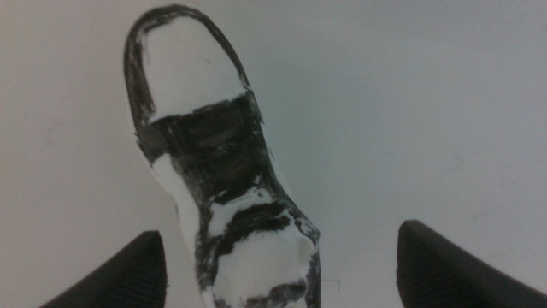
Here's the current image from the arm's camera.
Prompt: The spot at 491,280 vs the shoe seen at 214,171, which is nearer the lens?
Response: Going with the spot at 491,280.

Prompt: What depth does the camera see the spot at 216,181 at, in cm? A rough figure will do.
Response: About 14 centimeters from the camera.

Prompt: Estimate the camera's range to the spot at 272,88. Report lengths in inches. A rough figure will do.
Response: It's about 8 inches away.

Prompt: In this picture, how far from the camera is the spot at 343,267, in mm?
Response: It's roughly 220 millimeters from the lens.

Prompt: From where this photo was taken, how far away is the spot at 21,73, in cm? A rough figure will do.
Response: I'd say 17 centimeters.

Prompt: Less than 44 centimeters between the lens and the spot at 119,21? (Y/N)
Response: Y

